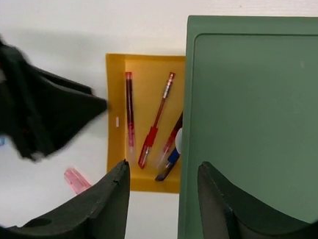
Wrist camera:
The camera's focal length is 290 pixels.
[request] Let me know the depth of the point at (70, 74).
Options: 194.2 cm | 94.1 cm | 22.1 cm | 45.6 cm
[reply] 45.6 cm
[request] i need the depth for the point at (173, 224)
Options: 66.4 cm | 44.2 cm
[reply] 44.2 cm
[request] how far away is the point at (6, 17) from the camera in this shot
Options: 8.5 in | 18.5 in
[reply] 18.5 in
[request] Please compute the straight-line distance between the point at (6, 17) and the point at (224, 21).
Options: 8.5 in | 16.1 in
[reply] 16.1 in
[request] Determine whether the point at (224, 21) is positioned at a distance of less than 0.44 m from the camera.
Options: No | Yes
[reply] Yes
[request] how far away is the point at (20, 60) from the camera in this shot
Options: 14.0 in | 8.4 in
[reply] 8.4 in
